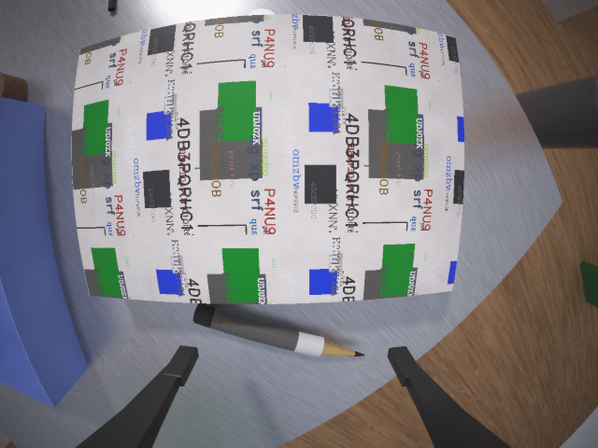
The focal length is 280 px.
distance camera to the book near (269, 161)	142 millimeters
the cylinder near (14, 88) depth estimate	131 millimeters
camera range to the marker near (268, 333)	183 millimeters
